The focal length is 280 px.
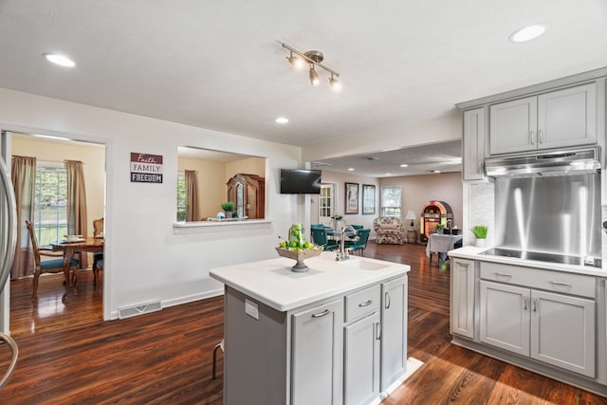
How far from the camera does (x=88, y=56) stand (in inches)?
77.4

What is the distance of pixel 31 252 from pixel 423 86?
21.3 ft

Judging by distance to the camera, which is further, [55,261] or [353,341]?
[55,261]

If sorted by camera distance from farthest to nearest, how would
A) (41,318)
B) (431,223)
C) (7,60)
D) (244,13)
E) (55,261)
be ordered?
(431,223)
(55,261)
(41,318)
(7,60)
(244,13)

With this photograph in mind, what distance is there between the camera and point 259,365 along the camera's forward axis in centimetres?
154

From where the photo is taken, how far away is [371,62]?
6.64ft

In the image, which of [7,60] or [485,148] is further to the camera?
[485,148]

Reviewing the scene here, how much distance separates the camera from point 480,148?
8.91 feet

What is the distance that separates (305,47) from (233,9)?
0.53 m

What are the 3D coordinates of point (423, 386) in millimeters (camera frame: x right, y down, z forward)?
(893, 1370, 2076)

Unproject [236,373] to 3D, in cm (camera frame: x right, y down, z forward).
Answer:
(-41, 104, 169)

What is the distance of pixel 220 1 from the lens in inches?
56.1

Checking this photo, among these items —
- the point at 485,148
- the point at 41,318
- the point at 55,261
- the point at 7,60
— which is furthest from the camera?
the point at 55,261

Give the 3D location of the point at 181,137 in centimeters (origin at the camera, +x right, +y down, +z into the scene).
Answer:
(-160, -86, 366)

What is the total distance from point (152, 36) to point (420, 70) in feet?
6.19

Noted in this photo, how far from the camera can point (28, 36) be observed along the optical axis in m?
1.72

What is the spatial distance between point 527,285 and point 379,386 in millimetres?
1450

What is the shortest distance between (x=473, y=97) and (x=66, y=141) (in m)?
6.35

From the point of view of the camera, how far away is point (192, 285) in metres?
3.80

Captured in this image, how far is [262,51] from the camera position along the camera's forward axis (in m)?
1.89

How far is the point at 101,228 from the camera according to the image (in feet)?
16.5

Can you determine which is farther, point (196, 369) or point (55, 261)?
point (55, 261)

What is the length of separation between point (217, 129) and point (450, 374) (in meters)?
3.78
